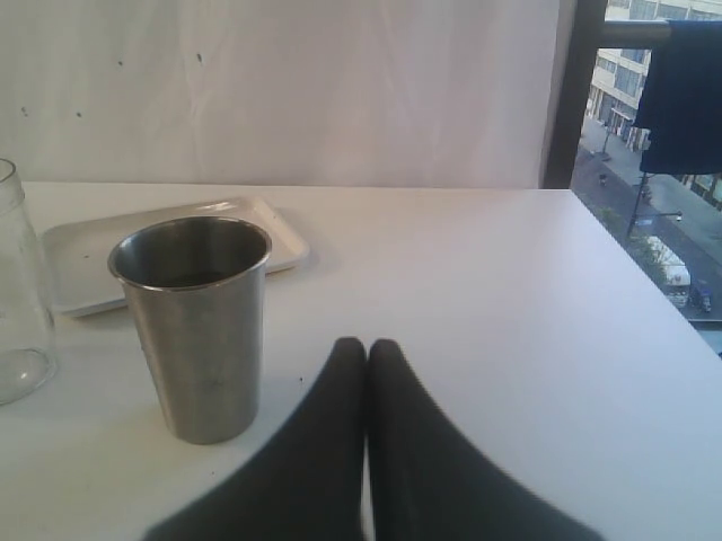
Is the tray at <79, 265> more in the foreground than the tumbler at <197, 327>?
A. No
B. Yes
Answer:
A. No
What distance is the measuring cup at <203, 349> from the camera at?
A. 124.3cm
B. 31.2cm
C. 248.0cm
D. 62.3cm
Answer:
B. 31.2cm
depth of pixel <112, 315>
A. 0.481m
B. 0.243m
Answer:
A. 0.481m
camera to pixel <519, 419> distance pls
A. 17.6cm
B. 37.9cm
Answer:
B. 37.9cm
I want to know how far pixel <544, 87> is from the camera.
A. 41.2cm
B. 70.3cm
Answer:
B. 70.3cm
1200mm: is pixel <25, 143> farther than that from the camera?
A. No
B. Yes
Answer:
A. No
